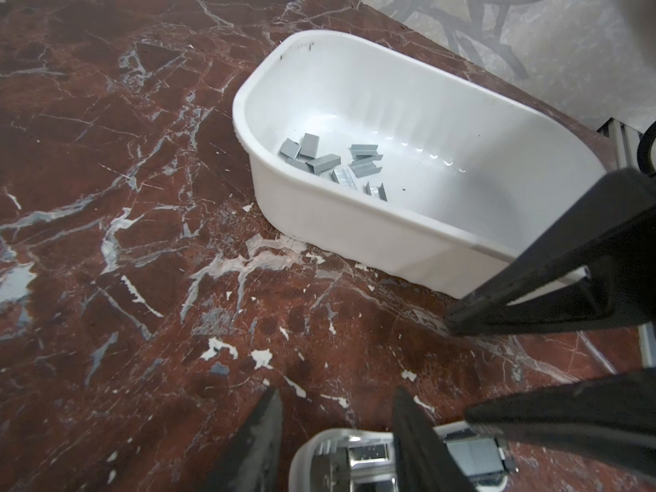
The z-distance from the camera to point (288, 363) is 0.145 m.
As the crow flies, point (422, 140) to point (77, 462) is 0.296 m.
Comparing point (77, 462) and point (523, 431), the more distant object is point (77, 462).
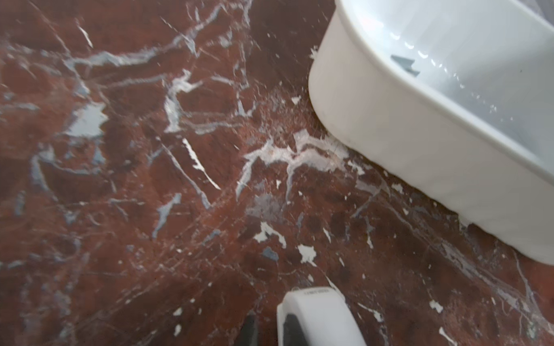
The z-distance from the camera to point (378, 332) is 0.137 m.
As the crow flies, point (277, 13) to point (378, 332) is 0.213 m.
Comparing point (406, 234) and point (277, 13), the more distant object is point (277, 13).
